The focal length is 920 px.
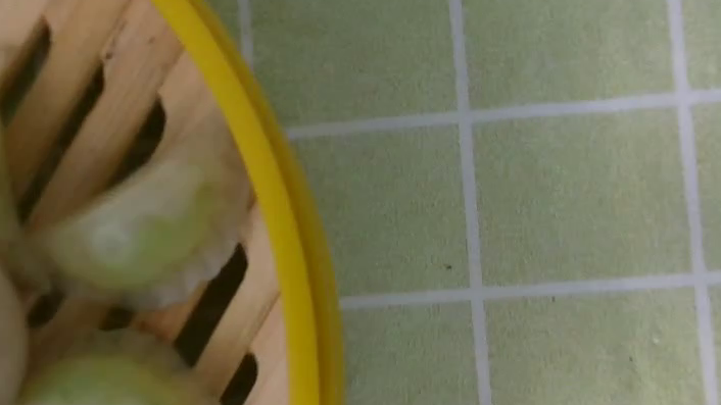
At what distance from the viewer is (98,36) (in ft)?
0.611

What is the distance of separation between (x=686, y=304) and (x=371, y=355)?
0.222 feet

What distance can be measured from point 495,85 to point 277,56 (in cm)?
4.8

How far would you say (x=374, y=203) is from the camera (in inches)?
8.05

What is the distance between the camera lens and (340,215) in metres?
0.204

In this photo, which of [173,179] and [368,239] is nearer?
[173,179]

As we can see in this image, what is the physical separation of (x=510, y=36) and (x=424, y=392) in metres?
0.080

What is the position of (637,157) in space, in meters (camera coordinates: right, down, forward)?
(0.059, -0.009, 0.207)

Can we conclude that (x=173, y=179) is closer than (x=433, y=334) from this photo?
Yes

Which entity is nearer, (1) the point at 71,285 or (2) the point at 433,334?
(1) the point at 71,285

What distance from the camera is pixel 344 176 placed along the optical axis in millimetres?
205

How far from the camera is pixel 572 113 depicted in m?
0.207

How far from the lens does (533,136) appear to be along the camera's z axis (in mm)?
207

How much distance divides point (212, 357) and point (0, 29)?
0.080m

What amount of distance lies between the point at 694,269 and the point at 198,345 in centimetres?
10.6

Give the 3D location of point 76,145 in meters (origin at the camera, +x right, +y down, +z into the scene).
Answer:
(-0.058, -0.012, 0.185)

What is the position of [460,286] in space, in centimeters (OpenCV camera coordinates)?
(2.2, 1.8, 20.3)

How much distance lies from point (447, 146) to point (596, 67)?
36mm

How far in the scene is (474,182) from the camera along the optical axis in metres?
0.205

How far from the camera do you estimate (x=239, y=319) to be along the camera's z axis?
182 millimetres

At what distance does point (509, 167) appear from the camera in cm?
20.6
